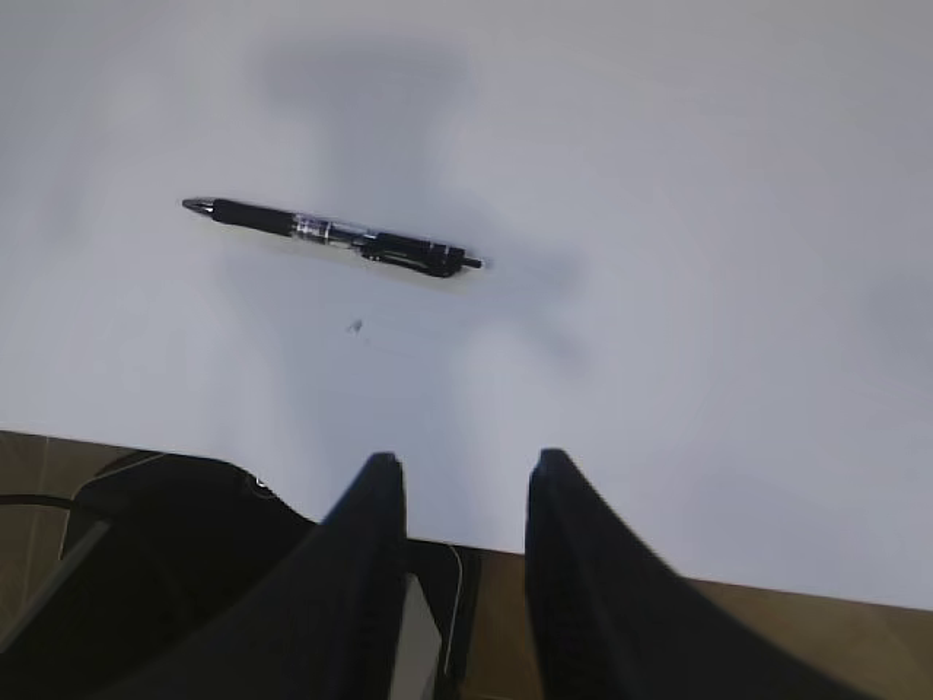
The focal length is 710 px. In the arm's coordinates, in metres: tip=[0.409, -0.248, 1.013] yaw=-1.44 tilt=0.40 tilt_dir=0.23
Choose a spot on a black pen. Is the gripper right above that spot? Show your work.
Black pen: at (423, 255)
Going straight down, the gripper lands at: (471, 360)
Gap right in the picture: about -0.023 m
Gap up in the picture: about 0.050 m
Picture right, in the arm's axes = (cos(yaw), sin(yaw)) = (cos(-1.44), sin(-1.44)) = (0.130, -0.991)
Picture up, in the arm's axes = (-sin(yaw), cos(yaw)) = (0.991, 0.130)
Move = gap right * picture right + gap up * picture up = -0.023 * (0.130, -0.991) + 0.050 * (0.991, 0.130) = (0.047, 0.029) m
New position = tip + move = (0.409, -0.248) + (0.047, 0.029) = (0.456, -0.219) m
Length of the move = sqrt(0.047^2 + 0.029^2) = 0.055 m
Lined up (within 0.02 m)? 0.055 >= 0.02, so no
